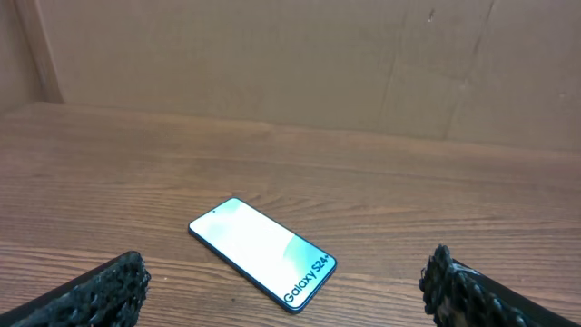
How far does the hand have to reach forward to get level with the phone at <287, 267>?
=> 14.5 cm.
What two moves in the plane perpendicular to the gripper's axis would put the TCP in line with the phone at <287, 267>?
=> Left: 0.4 cm, down: 14.7 cm.
